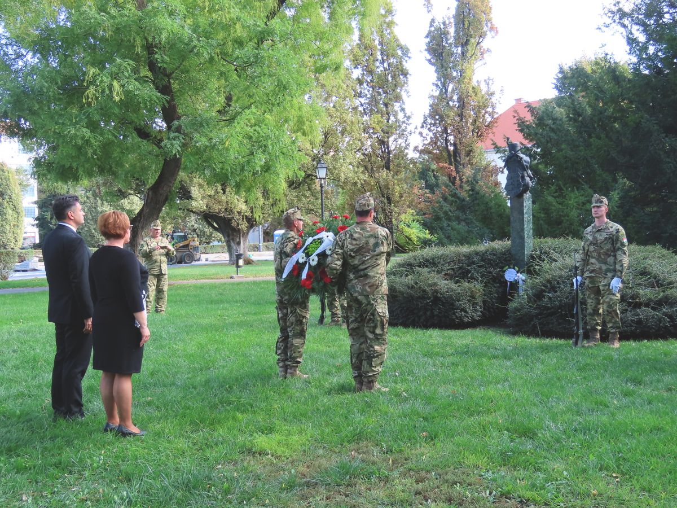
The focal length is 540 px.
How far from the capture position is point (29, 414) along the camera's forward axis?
557 centimetres

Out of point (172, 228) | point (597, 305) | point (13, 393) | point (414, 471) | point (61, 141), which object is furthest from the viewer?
point (172, 228)

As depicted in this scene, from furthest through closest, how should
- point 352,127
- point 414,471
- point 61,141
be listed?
point 352,127, point 61,141, point 414,471

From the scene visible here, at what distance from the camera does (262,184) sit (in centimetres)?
1850

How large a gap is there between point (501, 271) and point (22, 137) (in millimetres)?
14620

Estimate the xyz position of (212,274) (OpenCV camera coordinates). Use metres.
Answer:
(-6.80, 1.08, 29.36)

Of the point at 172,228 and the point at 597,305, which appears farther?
the point at 172,228

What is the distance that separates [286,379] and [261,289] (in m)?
12.6

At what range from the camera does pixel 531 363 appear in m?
7.32

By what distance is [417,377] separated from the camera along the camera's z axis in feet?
22.1

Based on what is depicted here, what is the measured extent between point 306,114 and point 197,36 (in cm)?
489

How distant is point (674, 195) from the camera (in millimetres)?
13844

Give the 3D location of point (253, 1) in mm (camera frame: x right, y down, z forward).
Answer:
(-2601, -7667, 16500)

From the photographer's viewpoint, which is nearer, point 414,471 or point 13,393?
point 414,471

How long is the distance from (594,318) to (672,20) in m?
10.3

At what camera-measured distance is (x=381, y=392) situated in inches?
237

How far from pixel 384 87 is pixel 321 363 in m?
25.9

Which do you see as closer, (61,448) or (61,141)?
(61,448)

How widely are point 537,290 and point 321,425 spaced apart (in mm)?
6193

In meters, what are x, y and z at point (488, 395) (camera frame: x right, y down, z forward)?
(1.59, 1.50, 5.74)

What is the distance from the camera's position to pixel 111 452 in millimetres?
4582

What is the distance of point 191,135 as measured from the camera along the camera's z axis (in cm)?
1580

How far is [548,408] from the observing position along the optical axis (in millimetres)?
5293
